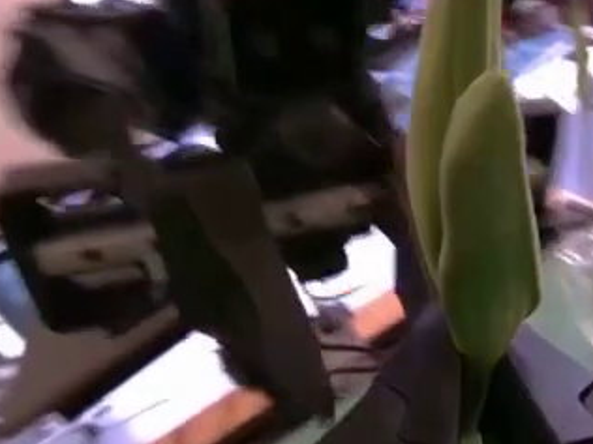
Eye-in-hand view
Operator: How far is the point at (428, 424) from where the picture was taken (cm)? Format: JSON
Robot: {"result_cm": 6.3}
Operator: Find the distance between the point at (458, 184) and the camera. (Unit: cm) Format: JSON
Robot: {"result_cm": 8.0}
Operator: Is the gap between the camera and the point at (30, 366) smaller than 75 cm? Format: JSON
Robot: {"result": false}
Operator: The point at (522, 19) or the point at (468, 265): which one is nearer the camera? Format: JSON
Robot: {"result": "point at (468, 265)"}
